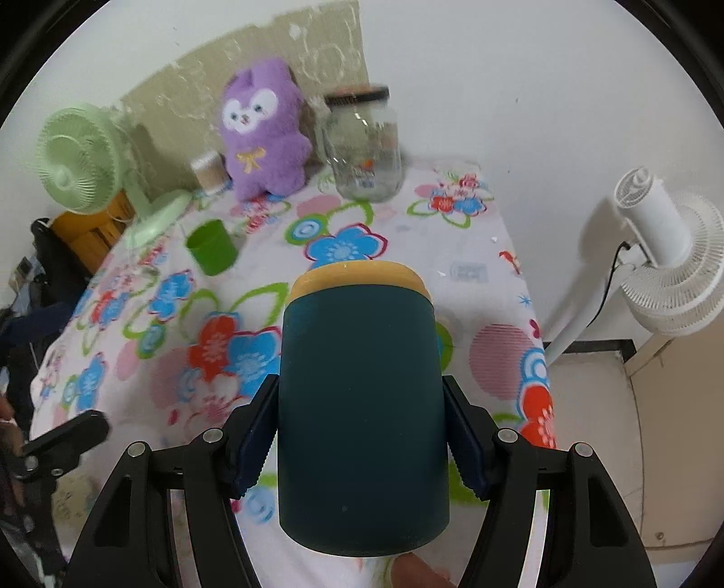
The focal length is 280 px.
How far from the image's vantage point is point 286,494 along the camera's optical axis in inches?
3.15

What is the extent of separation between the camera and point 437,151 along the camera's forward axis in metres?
0.396

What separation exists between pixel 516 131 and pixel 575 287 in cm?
47.5

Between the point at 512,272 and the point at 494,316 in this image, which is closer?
the point at 494,316

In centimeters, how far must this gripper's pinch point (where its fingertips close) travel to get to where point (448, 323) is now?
11.5

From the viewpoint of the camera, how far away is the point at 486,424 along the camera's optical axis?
0.080 m

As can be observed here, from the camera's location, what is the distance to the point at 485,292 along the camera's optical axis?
0.750 ft

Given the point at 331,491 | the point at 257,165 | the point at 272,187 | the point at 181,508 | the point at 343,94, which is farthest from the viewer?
the point at 272,187

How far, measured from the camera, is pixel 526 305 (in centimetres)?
21.5

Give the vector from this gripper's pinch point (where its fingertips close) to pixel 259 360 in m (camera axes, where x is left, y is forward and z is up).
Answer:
(0.084, 0.088, -0.007)

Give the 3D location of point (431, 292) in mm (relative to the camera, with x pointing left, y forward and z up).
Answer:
(-62, 236, 14)

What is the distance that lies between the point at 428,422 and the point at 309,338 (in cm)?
5.0

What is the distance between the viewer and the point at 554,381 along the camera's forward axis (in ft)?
2.748

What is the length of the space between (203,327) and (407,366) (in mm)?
234

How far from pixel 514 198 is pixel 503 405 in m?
0.428

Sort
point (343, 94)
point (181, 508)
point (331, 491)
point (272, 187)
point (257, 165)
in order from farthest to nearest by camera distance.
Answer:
point (272, 187) > point (257, 165) > point (343, 94) > point (181, 508) > point (331, 491)

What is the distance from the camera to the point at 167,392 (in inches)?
8.14

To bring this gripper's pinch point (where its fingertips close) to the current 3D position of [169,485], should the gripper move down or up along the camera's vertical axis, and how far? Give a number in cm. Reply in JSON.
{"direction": "down", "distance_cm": 1.9}

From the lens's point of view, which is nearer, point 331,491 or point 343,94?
point 331,491

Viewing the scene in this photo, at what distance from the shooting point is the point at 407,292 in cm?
10.3

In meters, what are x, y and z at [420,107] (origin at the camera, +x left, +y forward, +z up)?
(-0.092, 0.338, 0.309)

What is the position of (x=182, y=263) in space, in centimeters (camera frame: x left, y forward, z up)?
(24.5, 32.3, 6.2)

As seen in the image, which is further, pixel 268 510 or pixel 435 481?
pixel 268 510

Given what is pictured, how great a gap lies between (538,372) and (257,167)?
406 mm

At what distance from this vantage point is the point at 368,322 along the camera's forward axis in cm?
9.4

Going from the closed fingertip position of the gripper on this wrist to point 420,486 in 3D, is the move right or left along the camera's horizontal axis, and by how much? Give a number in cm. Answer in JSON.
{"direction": "right", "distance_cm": 1.8}

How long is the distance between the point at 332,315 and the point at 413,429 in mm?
47
